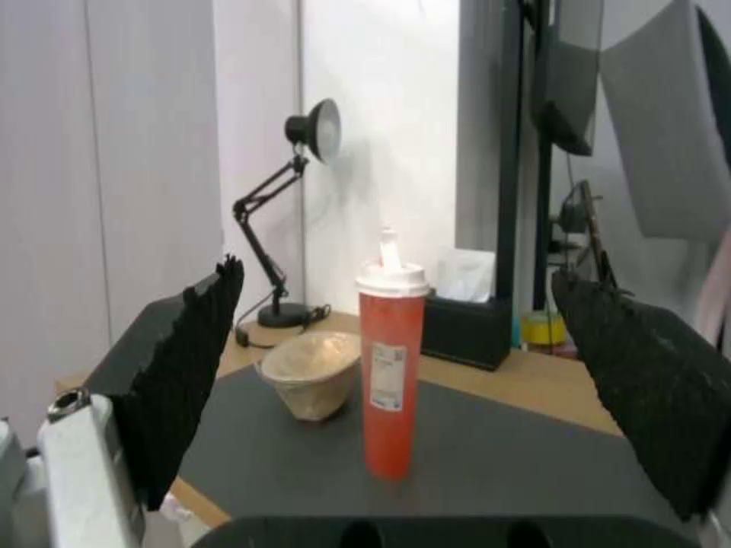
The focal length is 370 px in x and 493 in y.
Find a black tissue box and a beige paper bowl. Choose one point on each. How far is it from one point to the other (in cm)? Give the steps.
Black tissue box: at (470, 333), depth ≈ 75.7 cm
Beige paper bowl: at (316, 355), depth ≈ 66.7 cm
Offset across the image ≈ 30.5 cm
Depth offset = 75.7 − 66.7 = 9.0 cm
Distance = √(offset across the image² + depth offset²) = √(30.5² + 9.0²) = 31.8 cm
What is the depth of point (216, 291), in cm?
10.2
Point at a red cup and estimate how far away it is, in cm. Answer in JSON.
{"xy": [392, 294], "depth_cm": 40.3}
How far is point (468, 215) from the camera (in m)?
0.988
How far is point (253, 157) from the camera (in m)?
1.314
